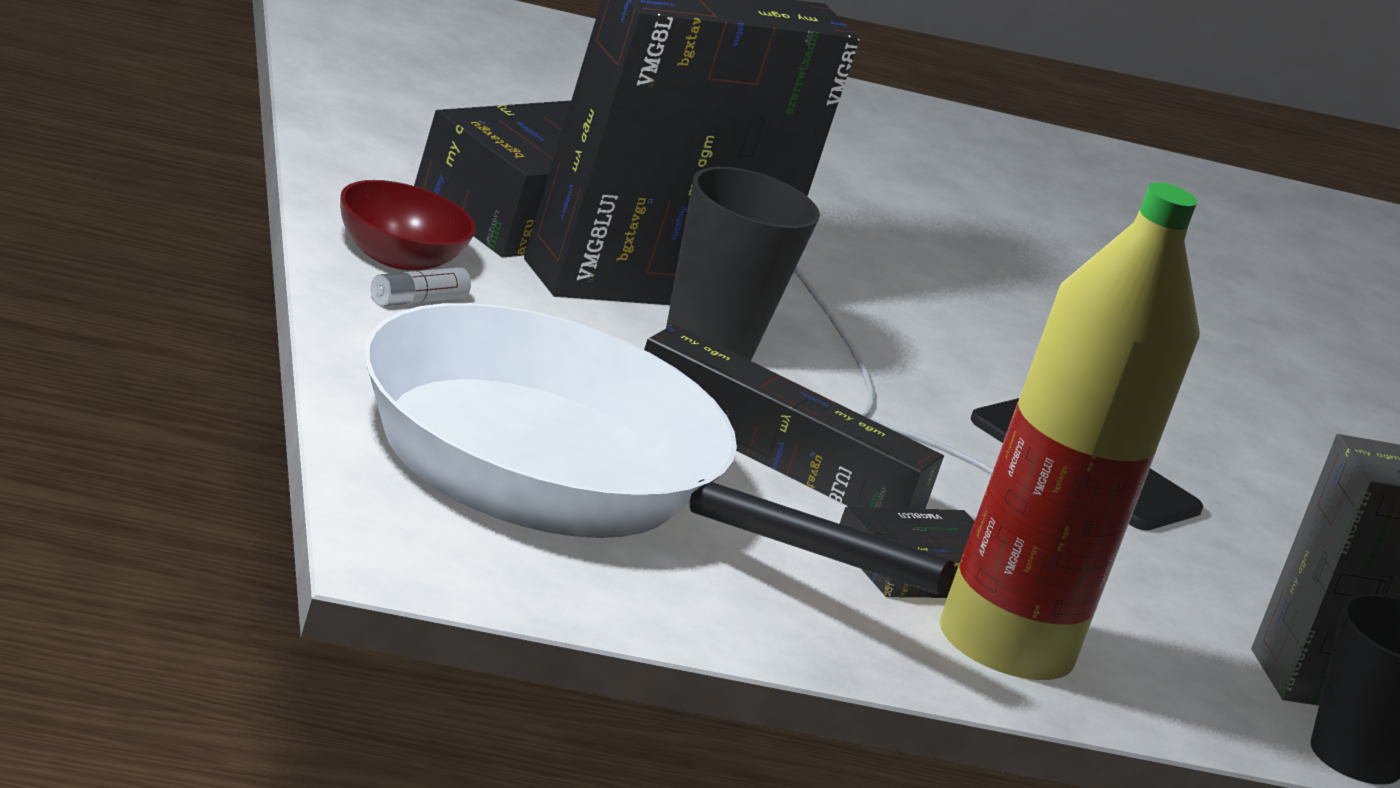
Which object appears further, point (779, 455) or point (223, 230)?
point (223, 230)

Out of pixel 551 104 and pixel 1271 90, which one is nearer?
pixel 551 104

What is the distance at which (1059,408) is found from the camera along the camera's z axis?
2.481 m

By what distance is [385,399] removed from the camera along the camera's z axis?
253.9 cm

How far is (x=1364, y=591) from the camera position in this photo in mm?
2597

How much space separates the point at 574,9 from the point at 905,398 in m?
2.409

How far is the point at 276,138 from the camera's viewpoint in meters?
2.960

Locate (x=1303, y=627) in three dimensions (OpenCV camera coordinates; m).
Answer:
(0.376, 0.146, 2.612)

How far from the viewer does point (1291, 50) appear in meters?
5.649

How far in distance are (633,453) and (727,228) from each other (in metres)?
0.198

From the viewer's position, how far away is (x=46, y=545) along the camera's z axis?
11.901ft

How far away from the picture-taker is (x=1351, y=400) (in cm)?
310.6

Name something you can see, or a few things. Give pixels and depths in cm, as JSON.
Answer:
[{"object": "pan", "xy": [581, 434], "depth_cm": 266.3}, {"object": "box", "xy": [678, 124], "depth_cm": 282.2}]

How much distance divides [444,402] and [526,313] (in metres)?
0.095

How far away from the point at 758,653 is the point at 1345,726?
0.367 m

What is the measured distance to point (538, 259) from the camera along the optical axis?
113.15 inches

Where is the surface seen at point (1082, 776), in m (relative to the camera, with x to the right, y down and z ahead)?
(0.229, 0.229, 2.504)

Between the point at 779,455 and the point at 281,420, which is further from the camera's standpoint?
the point at 281,420
